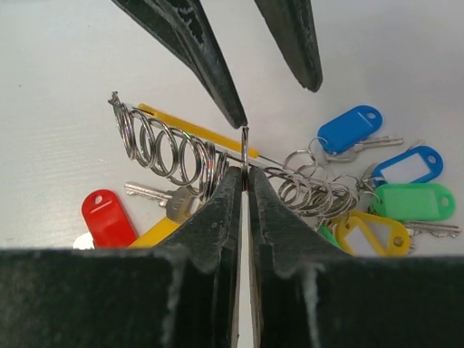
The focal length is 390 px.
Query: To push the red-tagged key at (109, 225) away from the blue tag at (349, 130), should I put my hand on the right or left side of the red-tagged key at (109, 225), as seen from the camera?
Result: Right.
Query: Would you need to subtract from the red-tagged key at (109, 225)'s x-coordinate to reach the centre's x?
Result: No.
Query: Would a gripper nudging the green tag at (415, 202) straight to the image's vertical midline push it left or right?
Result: Left.
